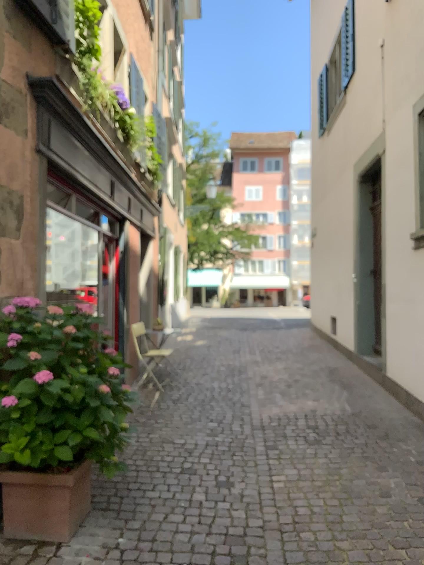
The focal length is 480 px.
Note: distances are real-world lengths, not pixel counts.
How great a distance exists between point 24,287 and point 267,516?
205 cm

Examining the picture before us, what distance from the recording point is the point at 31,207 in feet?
9.71

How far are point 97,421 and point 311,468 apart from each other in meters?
1.78

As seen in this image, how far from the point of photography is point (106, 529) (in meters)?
2.74

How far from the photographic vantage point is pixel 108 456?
8.87ft

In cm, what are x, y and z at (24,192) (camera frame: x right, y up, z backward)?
(-116, 54, -293)

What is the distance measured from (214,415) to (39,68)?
3.49 m

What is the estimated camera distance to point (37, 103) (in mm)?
3131

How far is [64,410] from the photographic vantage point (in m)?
2.57

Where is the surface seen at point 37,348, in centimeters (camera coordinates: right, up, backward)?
(-95, -37, -260)

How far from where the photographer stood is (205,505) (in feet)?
10.0

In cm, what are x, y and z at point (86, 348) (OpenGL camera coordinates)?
(-81, -44, -307)

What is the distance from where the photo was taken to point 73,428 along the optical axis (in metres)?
2.55

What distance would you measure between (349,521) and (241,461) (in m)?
1.08

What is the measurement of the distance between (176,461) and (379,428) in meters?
1.96

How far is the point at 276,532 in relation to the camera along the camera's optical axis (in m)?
2.76

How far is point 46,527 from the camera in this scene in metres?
2.61
